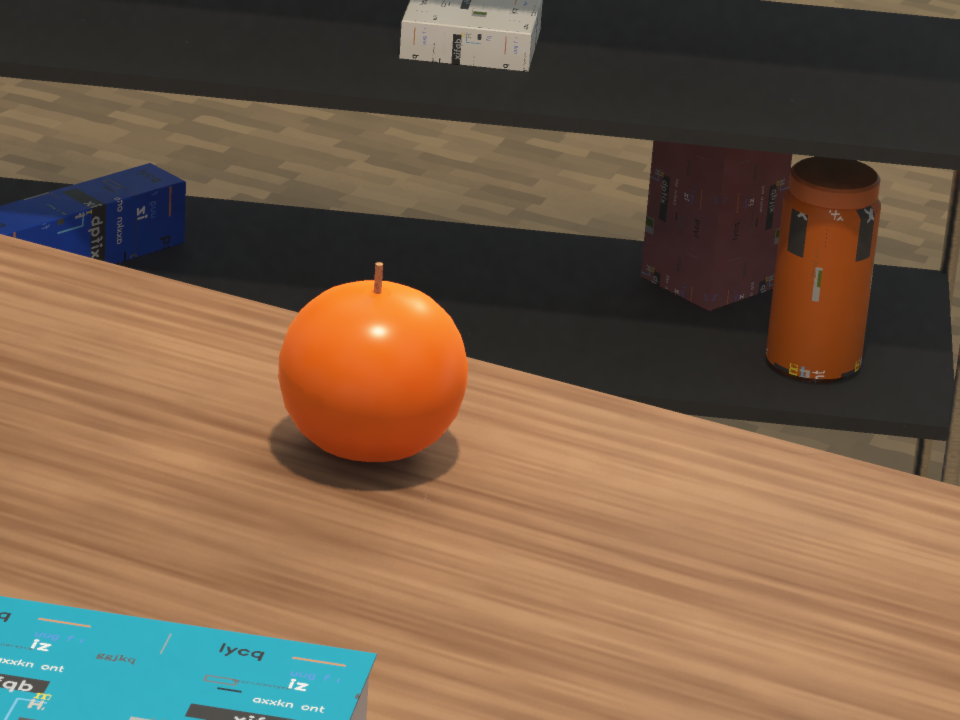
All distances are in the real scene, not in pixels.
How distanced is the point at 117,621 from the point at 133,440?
0.18 meters

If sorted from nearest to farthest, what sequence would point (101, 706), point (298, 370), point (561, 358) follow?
point (101, 706), point (298, 370), point (561, 358)

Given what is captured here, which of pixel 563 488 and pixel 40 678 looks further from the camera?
pixel 563 488

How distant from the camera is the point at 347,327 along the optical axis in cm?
110.4

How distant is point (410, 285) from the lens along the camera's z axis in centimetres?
238.9

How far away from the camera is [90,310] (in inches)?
48.11

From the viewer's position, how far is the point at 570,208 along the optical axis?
3500mm

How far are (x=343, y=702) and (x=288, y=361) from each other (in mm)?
203

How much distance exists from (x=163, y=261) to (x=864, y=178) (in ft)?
1.63

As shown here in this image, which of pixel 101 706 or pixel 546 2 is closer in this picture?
pixel 101 706

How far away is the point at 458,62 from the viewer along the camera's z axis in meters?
2.25

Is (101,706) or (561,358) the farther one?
(561,358)

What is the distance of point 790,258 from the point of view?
7.416ft

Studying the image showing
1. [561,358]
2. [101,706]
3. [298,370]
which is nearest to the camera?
[101,706]

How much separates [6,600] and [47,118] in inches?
105.80

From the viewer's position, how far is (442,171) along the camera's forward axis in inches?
140.30

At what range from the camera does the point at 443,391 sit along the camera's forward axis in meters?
1.11

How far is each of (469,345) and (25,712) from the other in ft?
4.58

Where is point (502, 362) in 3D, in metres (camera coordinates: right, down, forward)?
(0.015, 0.002, 2.291)

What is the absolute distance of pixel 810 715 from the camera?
101.0 centimetres

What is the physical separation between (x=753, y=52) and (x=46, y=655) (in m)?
1.42

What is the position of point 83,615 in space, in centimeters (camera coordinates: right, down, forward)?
(-11.1, 7.2, 96.8)

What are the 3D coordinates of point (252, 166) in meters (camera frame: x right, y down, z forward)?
(-0.234, -0.199, 3.543)
